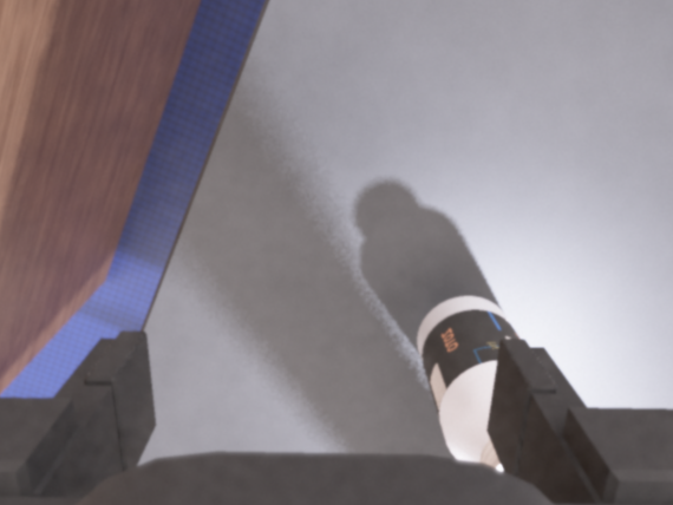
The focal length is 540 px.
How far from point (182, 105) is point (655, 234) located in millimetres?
881

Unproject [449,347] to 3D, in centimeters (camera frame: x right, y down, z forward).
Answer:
(5.2, 4.3, 24.8)

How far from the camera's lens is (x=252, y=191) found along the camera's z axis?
26.1cm

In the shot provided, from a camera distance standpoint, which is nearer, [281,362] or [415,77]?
[415,77]

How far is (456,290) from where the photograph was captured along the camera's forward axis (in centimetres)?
28.1

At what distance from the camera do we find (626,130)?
9.97 inches

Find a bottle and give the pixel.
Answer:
(464, 371)

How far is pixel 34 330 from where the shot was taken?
2.587 ft

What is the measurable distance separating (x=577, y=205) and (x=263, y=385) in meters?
0.188

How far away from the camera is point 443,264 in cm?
27.6

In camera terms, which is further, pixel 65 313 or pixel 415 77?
pixel 65 313

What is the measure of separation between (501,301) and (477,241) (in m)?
0.037

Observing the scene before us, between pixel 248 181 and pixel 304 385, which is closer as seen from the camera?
pixel 248 181

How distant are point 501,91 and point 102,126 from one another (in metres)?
0.603

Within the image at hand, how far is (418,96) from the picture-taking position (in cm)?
24.6

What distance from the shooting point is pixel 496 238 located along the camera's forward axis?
271 millimetres

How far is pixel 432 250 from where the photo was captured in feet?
0.896

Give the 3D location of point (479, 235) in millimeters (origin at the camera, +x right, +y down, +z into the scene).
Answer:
(72, -8, 271)
